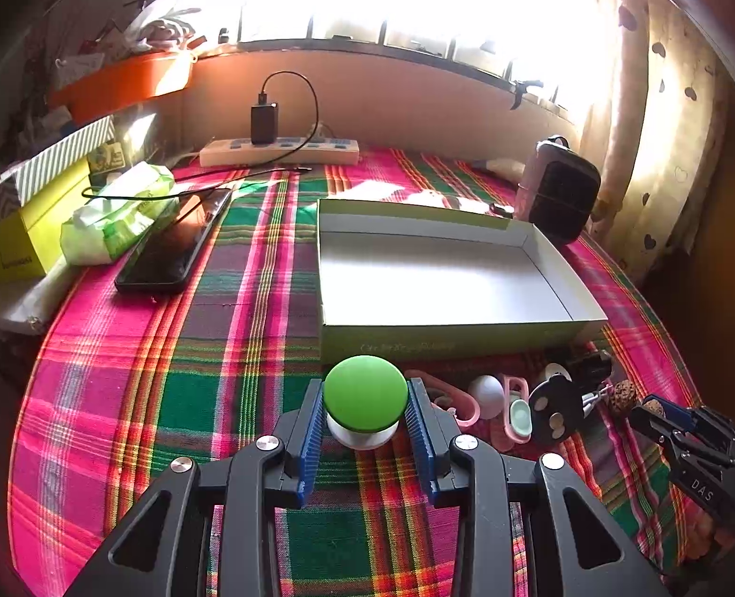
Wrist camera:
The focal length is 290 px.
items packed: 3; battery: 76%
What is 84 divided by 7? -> It's 12.
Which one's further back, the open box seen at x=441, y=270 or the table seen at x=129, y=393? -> the open box
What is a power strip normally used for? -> It is used to plug several electrical devices into one wall outlet.
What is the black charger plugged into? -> The black charger is plugged into the white power strip at the back of the table.
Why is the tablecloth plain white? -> It isn't; it's a colourful plaid.
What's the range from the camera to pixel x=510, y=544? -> ~3.8 cm
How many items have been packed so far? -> So far, 3 items have been packed.
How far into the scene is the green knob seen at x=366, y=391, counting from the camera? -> ~10.6 cm
